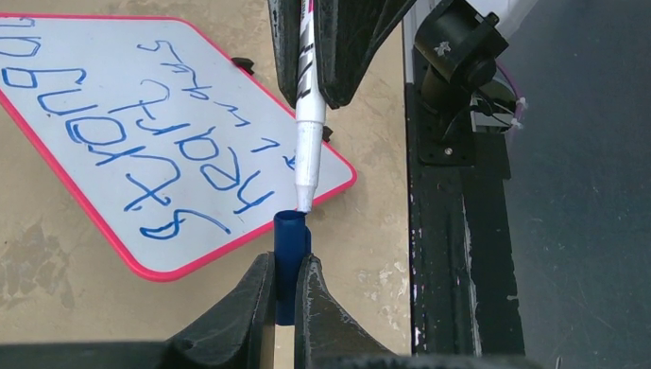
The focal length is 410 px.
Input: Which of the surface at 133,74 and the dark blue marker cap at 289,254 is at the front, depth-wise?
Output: the dark blue marker cap at 289,254
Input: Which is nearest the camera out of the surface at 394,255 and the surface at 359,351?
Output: the surface at 359,351
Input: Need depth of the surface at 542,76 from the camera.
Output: 57.9 cm
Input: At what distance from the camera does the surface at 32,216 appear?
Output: 46.1 cm
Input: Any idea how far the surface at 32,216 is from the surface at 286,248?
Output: 46.6 cm
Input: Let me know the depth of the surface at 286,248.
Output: 13.5 cm
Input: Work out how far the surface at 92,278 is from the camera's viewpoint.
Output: 43.1 cm
